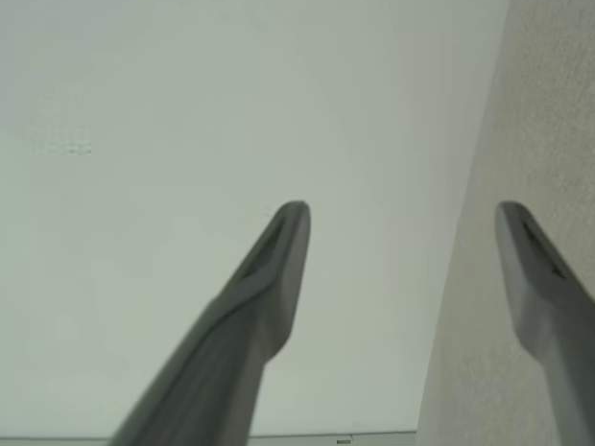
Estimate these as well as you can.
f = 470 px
1. What depth does the camera see the surface at column 0, row 395 at? Tell me briefly.
Close to 41.5 inches.
2. between the surface at column 522, row 310 and the surface at column 61, row 164 which is further from camera
Tell me briefly.
Probably the surface at column 61, row 164.
3. Depth estimate for the surface at column 463, row 310, please. Answer in a sentence.
That's 15.5 inches.
4. Estimate how far from the lens the surface at column 427, row 232 is. Answer in a sentence.
I'd estimate 29.0 inches.
